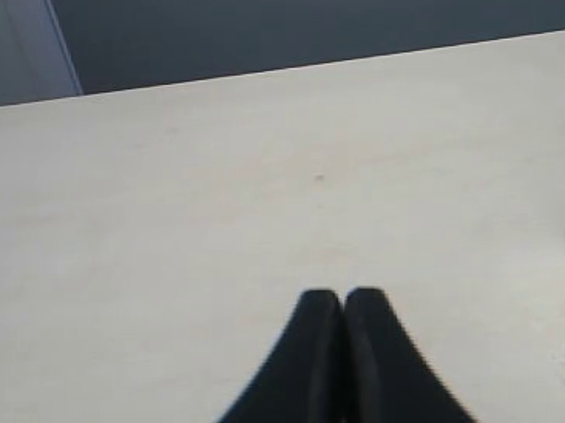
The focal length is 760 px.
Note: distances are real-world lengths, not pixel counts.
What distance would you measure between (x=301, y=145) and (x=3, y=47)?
23.03 inches

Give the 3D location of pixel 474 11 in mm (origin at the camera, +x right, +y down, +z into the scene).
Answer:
(261, -271, 1001)

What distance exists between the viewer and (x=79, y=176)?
0.60 meters

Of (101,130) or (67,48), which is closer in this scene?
(101,130)

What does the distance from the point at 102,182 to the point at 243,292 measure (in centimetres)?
18.9

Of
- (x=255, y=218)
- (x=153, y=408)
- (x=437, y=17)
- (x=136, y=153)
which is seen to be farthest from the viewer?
(x=437, y=17)

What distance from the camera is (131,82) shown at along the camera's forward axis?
42.11 inches

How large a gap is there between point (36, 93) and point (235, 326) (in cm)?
70.6

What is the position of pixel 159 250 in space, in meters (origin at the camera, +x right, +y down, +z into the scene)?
(-0.078, 0.025, 0.497)

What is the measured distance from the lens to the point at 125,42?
41.04 inches

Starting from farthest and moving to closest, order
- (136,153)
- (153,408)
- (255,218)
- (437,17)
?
(437,17) → (136,153) → (255,218) → (153,408)

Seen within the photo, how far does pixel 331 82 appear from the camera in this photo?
666 millimetres

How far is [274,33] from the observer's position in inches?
40.33

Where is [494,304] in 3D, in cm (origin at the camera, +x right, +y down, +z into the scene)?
(11.3, 4.9, 40.3)

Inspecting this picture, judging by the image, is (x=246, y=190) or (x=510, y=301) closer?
(x=510, y=301)

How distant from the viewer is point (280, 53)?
1041 millimetres

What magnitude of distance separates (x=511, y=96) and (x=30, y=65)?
0.67 metres

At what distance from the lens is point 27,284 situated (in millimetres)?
492

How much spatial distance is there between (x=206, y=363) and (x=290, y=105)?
0.29m

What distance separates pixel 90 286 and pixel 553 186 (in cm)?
29.9

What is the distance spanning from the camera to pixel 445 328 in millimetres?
395

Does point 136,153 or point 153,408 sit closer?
point 153,408

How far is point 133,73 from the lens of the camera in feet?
3.49
